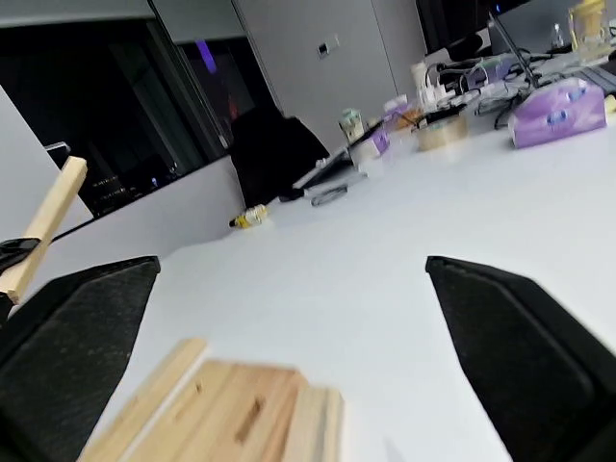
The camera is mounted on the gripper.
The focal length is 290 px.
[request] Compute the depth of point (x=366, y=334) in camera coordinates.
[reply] 28.1 cm
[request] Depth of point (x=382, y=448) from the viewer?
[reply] 18.8 cm
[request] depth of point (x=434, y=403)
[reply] 19.6 cm
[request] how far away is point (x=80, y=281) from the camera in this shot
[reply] 6.6 cm
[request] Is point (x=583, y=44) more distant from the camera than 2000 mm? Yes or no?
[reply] no
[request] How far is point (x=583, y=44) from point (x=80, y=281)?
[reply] 121.8 cm
